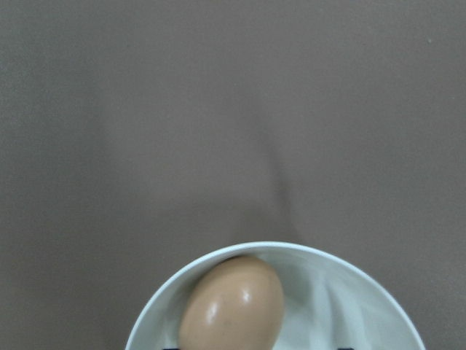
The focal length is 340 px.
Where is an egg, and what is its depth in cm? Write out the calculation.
Position in the image: (234, 311)
Endpoints: (187, 302), (283, 302)
Size in the image = 283 - 187 = 96 px
Real size ~ 4.2 cm
Depth = focal length * real size / size in the image = 340 * 4.2 / 96 = 14.9 cm
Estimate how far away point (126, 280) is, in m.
0.18
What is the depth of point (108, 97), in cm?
19.1
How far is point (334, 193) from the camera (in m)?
0.18
